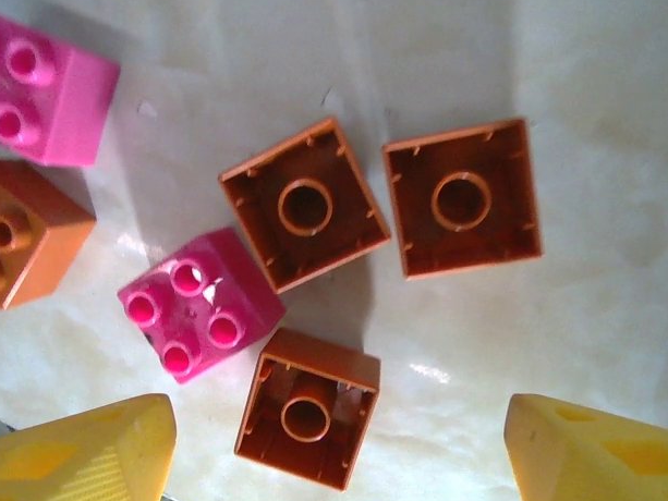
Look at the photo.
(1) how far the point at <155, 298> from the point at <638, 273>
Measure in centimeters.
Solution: 12.9 cm
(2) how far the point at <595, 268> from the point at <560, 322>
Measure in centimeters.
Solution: 1.8 cm
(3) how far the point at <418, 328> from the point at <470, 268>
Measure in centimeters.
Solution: 3.1 cm
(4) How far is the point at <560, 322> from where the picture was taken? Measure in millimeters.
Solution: 119 mm
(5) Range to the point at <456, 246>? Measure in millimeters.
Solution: 111 mm
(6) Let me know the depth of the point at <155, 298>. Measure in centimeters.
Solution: 11.0 cm
